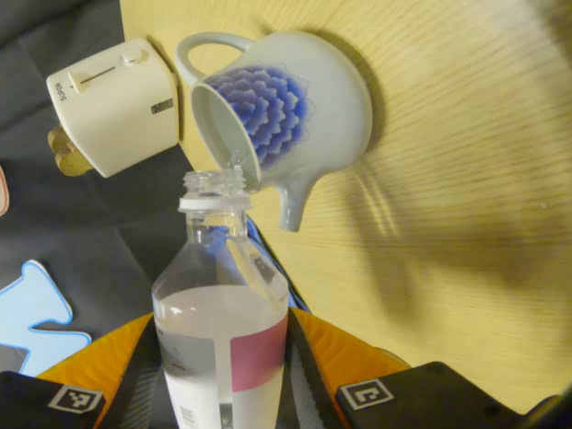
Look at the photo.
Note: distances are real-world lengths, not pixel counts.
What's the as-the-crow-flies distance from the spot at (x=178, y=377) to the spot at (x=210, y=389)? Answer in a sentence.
The straight-line distance between the spot at (x=178, y=377) and the spot at (x=210, y=389) is 0.6 in.
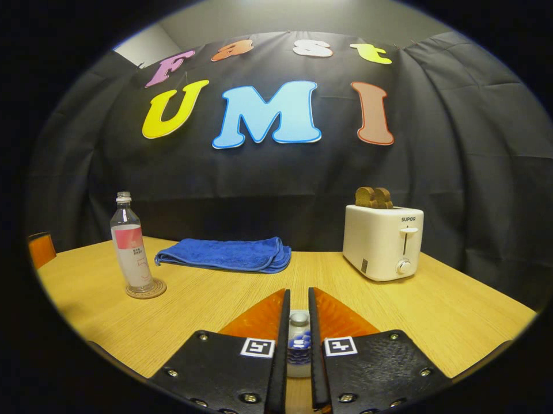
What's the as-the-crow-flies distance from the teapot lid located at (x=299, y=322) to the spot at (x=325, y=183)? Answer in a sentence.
The straight-line distance between the teapot lid located at (x=299, y=322) and the spot at (x=325, y=183) is 18.9 in.
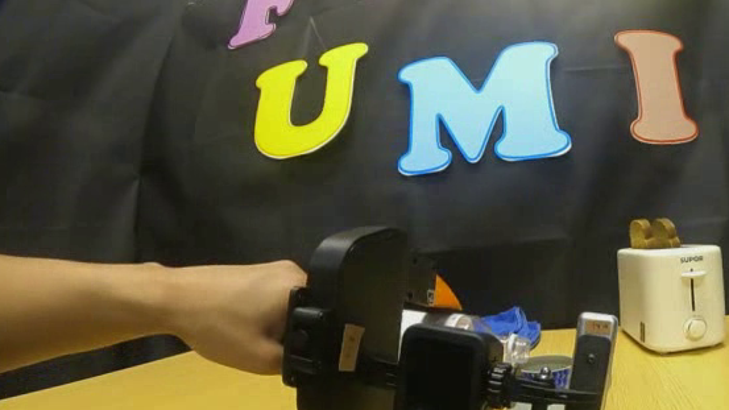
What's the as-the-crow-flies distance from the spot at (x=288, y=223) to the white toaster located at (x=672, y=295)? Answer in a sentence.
The straight-line distance between the spot at (x=288, y=223) and the white toaster located at (x=672, y=295) is 30.1 in.
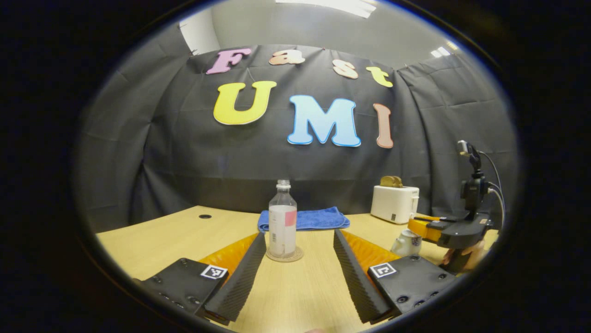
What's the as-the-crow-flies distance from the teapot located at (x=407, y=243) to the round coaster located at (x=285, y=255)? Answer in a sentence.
The straight-line distance between the teapot located at (x=407, y=243) and the round coaster located at (x=285, y=255) is 11.1 in.
